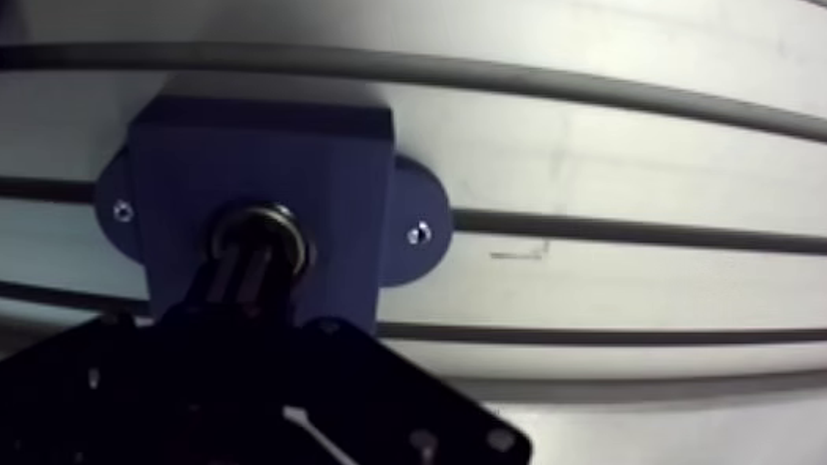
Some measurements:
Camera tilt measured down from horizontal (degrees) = 58
